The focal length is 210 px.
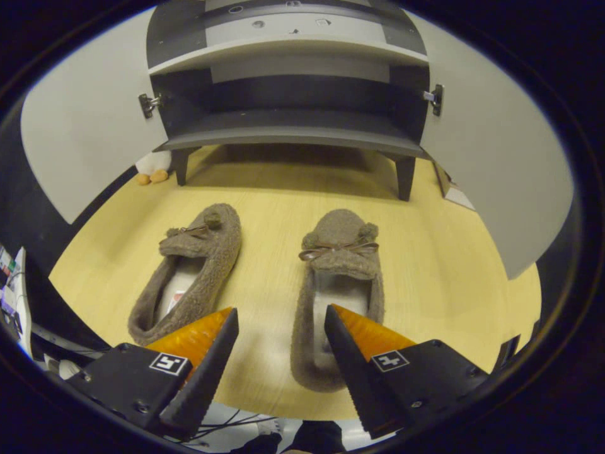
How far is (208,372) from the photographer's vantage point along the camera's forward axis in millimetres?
65

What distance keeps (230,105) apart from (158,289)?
55.1 centimetres

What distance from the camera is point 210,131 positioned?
300mm

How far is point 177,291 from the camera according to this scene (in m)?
0.179

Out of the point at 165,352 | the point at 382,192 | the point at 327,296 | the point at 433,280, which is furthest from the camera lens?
the point at 382,192

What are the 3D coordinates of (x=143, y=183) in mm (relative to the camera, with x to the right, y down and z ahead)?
(-391, -129, 376)

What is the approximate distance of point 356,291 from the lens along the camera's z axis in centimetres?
19.8

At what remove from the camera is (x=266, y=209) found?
32.1 cm

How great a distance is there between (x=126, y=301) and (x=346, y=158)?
0.542m

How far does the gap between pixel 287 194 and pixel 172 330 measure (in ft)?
0.959

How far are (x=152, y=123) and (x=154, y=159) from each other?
160mm

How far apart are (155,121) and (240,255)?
307mm

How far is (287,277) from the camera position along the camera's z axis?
23.5cm

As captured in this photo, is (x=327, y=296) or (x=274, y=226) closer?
(x=327, y=296)

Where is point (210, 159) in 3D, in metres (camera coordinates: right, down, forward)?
(-0.232, -0.200, 0.453)

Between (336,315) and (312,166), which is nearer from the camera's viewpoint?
(336,315)

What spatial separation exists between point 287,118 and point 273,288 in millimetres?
346

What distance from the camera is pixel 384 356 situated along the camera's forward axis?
69 mm

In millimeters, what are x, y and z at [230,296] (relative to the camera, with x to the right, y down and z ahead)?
(-82, 92, 212)

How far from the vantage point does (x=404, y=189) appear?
333mm

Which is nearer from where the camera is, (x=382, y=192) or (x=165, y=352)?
(x=165, y=352)

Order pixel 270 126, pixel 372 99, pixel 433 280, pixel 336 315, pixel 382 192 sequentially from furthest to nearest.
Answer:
1. pixel 372 99
2. pixel 382 192
3. pixel 270 126
4. pixel 433 280
5. pixel 336 315

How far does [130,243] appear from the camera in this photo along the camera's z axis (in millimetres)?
253
